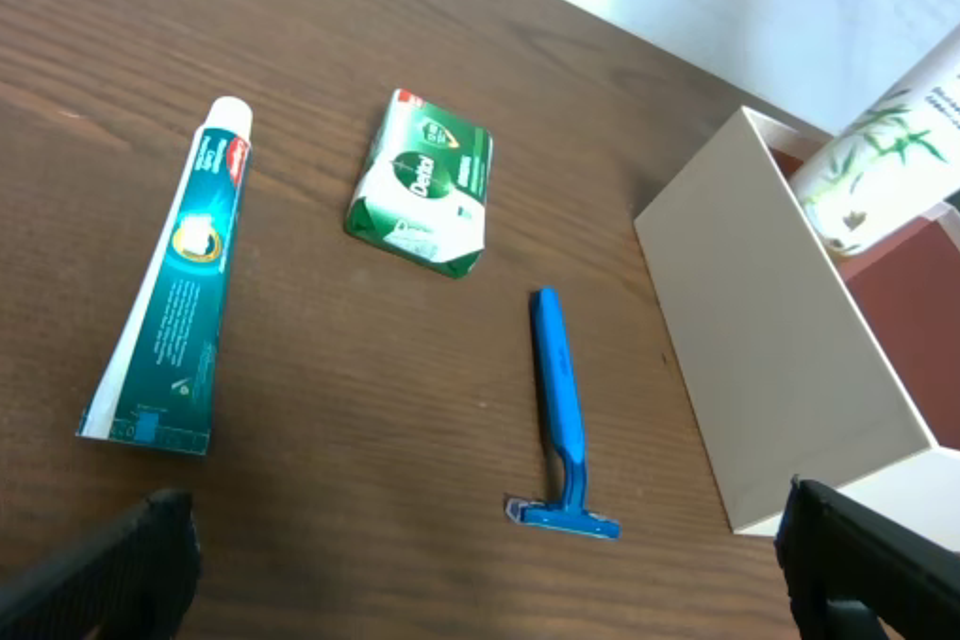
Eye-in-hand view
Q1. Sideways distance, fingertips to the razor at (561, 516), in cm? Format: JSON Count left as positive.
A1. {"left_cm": -3}

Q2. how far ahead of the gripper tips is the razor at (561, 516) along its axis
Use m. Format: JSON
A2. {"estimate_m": 0.09}

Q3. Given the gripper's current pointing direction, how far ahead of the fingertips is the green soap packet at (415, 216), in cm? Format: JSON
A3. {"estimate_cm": 17}

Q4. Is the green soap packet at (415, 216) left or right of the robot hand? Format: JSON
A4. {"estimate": "left"}

